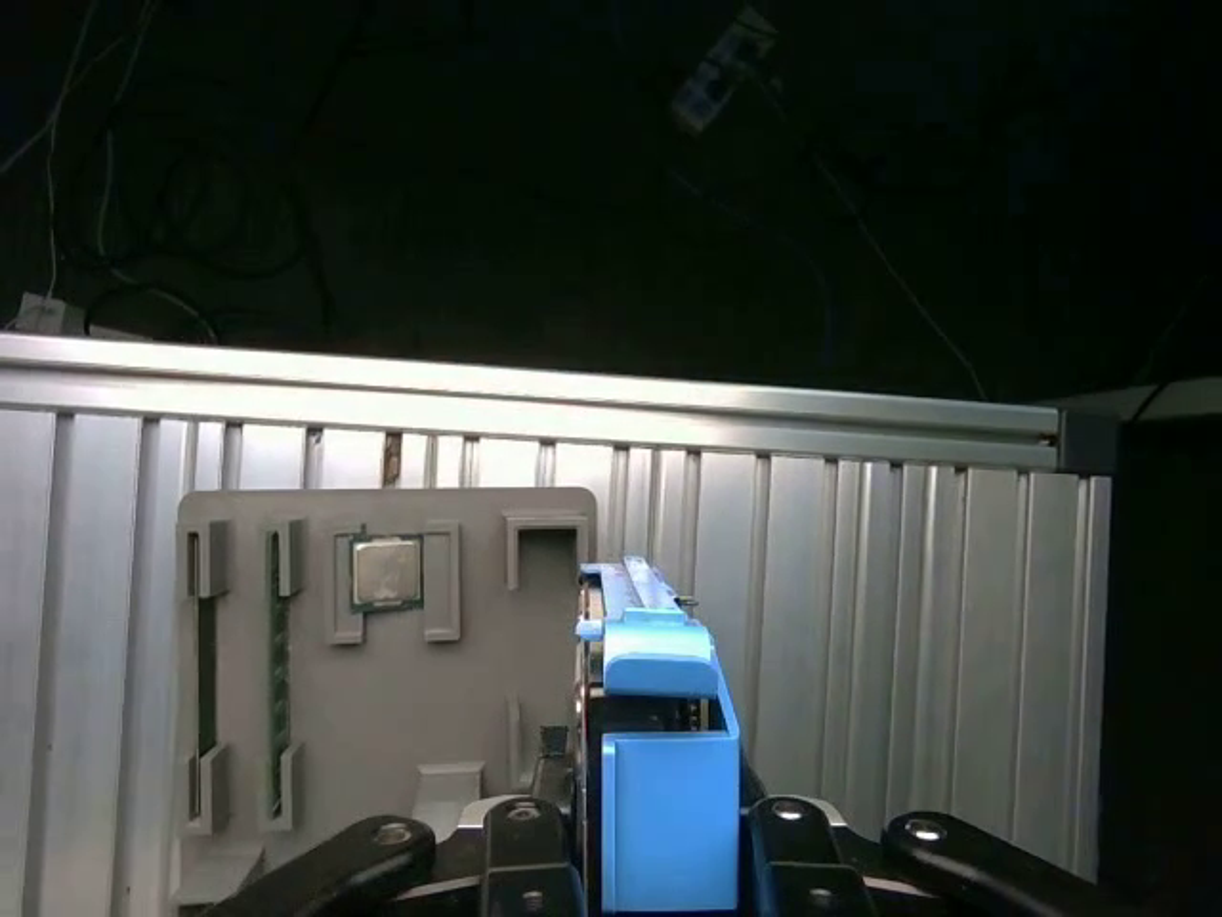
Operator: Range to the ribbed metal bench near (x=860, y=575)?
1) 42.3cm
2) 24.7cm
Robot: 1)
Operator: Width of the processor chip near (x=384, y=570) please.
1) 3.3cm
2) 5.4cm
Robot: 1)
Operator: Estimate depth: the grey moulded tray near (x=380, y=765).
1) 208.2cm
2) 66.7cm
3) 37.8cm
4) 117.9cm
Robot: 3)
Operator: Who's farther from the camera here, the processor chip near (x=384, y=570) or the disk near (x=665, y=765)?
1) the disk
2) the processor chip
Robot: 2)
